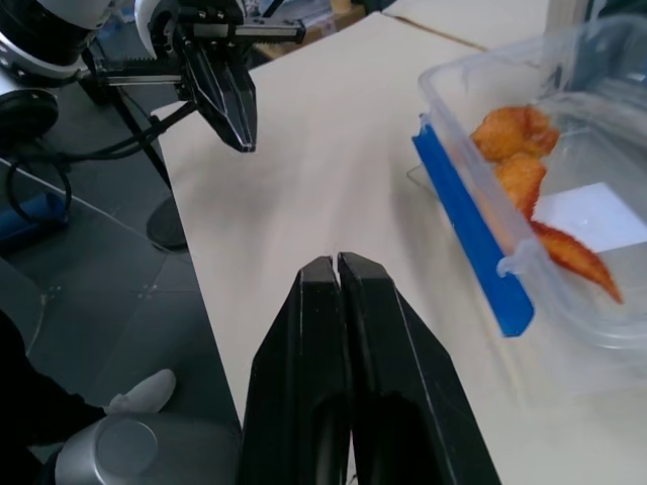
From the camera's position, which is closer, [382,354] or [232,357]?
[382,354]

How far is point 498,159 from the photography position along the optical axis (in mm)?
247

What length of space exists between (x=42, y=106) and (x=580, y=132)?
0.393m

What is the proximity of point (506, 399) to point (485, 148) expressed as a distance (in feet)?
0.482

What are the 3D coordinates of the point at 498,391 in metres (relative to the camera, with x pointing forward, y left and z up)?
(0.196, -0.090, -0.075)

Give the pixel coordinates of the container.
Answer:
[566, 202]

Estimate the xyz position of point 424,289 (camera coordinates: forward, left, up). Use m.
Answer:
(0.247, -0.066, -0.030)

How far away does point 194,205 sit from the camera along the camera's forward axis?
0.375 metres

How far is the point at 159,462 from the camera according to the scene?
1.166 feet

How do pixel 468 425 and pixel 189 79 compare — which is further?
pixel 189 79

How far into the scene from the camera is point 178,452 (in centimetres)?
38.3

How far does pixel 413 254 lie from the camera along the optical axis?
269 millimetres

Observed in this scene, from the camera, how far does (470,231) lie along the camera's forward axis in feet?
0.608

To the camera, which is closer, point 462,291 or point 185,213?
point 462,291

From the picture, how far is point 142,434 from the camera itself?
1.182ft

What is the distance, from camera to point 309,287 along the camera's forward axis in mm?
75

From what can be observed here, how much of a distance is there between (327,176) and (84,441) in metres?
0.308

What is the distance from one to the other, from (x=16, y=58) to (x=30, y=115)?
0.037 meters
